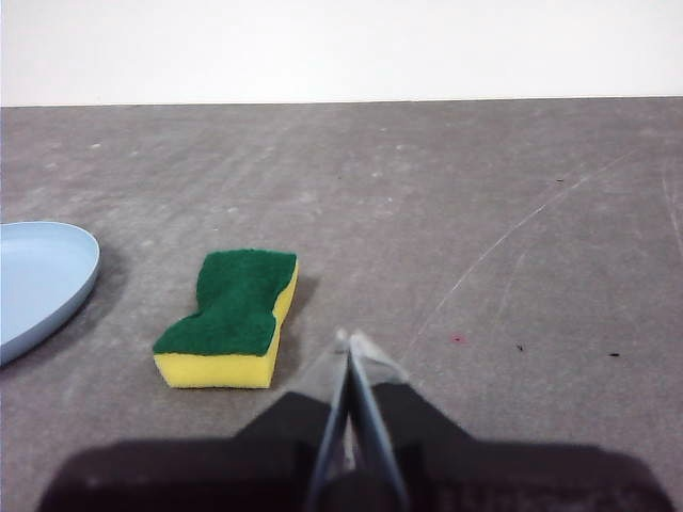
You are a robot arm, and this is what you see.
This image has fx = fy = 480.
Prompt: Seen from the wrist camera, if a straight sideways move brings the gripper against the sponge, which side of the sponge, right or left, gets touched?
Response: right

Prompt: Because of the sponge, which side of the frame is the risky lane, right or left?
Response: left

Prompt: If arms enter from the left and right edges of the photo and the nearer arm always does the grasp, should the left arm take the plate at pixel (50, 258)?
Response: yes

